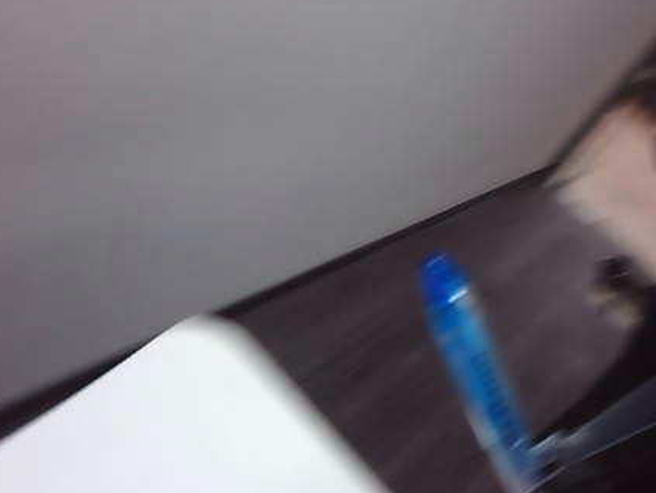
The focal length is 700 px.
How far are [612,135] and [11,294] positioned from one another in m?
2.101

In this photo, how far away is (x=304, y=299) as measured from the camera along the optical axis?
1513mm

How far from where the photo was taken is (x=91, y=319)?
3.643ft

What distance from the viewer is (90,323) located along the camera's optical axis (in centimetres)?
111.6

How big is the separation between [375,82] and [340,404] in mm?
613

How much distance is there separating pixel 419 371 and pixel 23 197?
3.125 ft

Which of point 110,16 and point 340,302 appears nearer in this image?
point 110,16

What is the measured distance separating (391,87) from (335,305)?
573mm

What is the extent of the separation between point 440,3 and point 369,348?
2.431 feet

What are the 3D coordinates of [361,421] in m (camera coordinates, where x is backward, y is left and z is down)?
(-1.333, -0.065, 0.335)

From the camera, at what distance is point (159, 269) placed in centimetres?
110.9

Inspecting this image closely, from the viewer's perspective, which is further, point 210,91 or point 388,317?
point 388,317

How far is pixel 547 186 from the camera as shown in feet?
8.245

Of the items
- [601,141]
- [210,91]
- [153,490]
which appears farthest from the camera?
[601,141]

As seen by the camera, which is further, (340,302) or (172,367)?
(340,302)

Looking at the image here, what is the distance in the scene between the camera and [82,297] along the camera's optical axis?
1040mm

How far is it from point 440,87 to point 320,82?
0.323m

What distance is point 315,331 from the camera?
1.455m

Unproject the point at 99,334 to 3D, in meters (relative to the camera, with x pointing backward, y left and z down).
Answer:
(-1.165, 0.370, 0.144)

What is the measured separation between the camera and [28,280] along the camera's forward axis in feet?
3.012

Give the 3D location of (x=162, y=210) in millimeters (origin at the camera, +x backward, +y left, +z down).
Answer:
(-992, 228, -49)

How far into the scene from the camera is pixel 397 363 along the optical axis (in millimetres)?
1497

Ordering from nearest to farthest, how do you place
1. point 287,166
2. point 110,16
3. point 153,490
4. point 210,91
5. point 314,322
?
point 153,490
point 110,16
point 210,91
point 287,166
point 314,322
